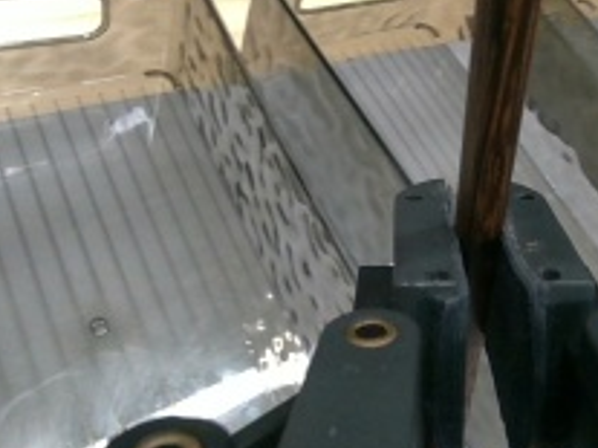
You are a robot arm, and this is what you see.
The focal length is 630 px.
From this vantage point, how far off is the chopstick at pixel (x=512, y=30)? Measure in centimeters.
Looking through the camera, the chopstick at pixel (x=512, y=30) is about 6.5 centimeters away.
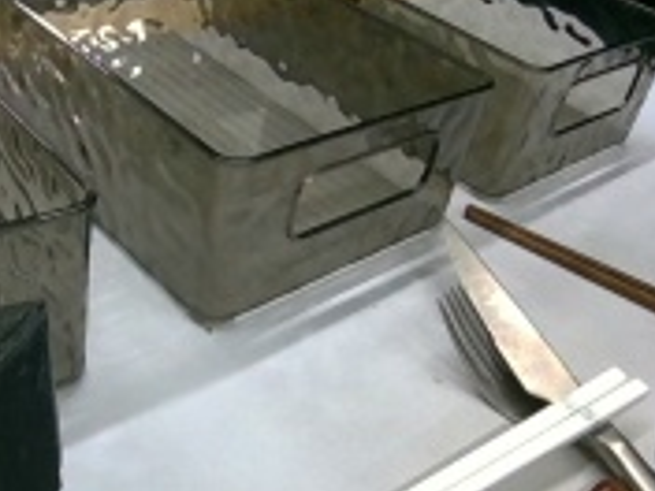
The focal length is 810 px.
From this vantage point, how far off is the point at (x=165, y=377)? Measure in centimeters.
Looking through the camera, the point at (x=165, y=377) is about 28.6 centimeters away.
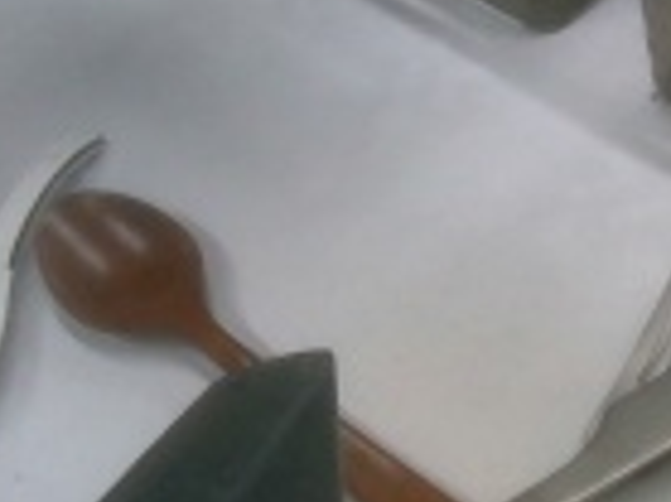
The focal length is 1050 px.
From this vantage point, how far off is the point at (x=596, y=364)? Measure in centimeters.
Looking through the camera, the point at (x=596, y=364) is about 26.2 centimeters away.
